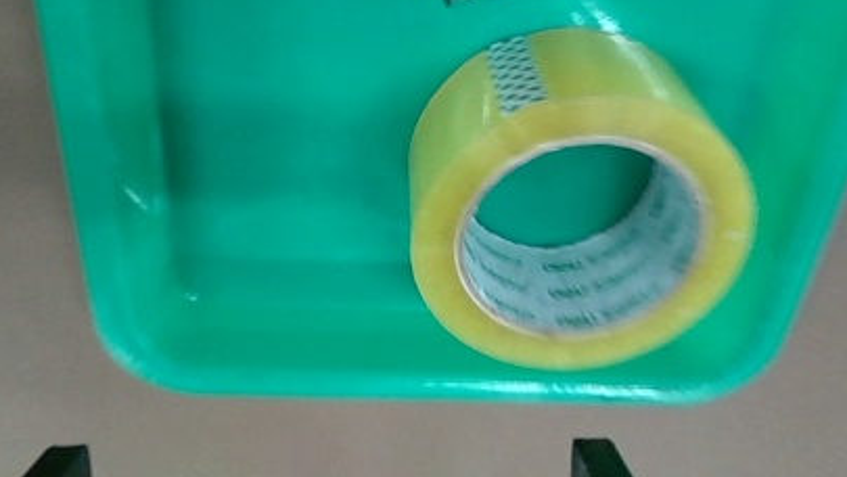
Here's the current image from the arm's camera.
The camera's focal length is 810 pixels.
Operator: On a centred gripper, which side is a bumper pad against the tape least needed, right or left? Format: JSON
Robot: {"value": "left"}
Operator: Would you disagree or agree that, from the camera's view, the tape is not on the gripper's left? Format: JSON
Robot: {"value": "agree"}
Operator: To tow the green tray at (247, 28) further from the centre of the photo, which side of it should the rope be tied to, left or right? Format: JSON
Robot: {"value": "left"}
